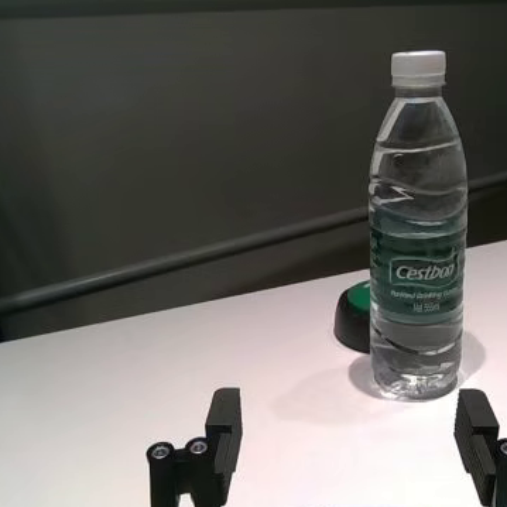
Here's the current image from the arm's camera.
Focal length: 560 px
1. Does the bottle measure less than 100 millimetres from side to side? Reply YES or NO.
YES
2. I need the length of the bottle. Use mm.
It comes to about 225 millimetres.
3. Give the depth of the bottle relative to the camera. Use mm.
The bottle sits about 339 millimetres away.
